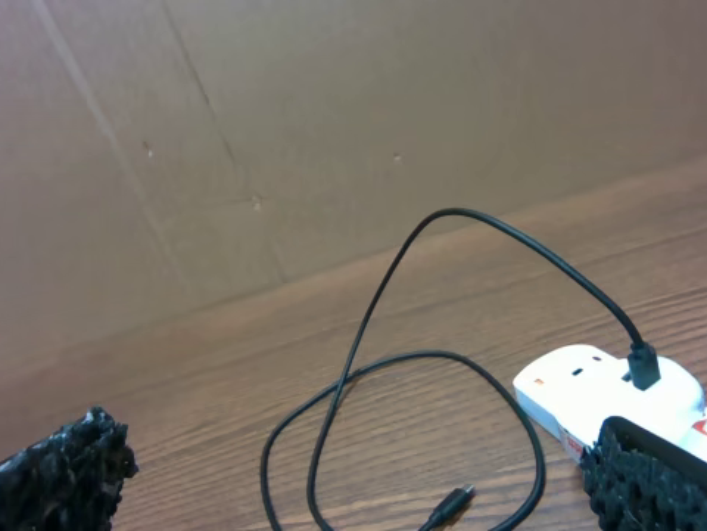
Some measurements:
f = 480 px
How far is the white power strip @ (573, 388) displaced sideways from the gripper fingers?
Right: 125 mm
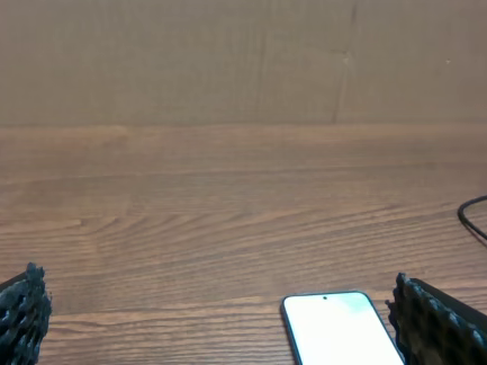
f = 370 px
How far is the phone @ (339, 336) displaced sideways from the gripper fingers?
Right: 87 mm
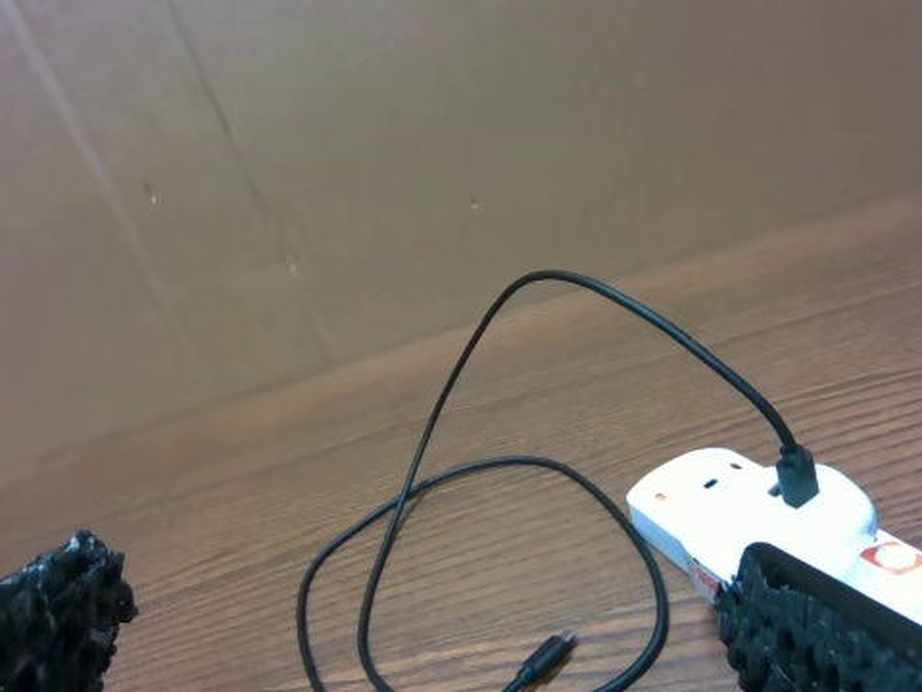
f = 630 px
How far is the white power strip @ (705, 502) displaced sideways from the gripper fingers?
Right: 126 mm
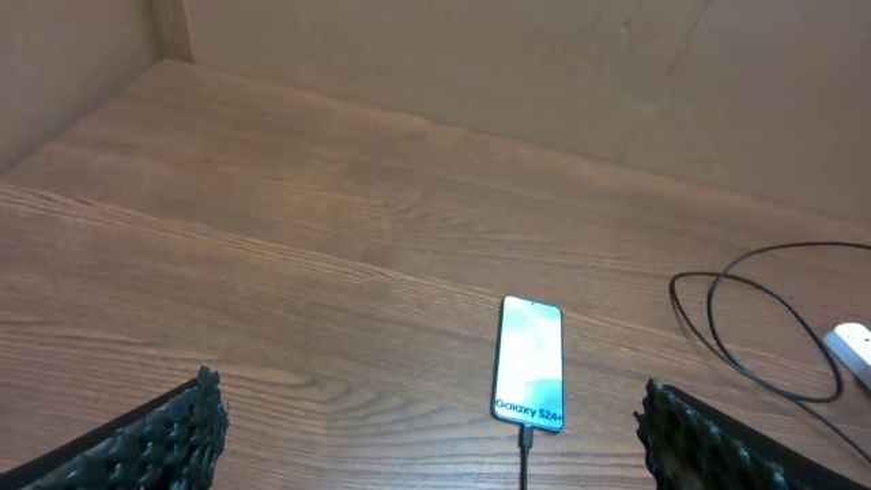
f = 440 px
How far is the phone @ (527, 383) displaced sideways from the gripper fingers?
Right: 97 mm
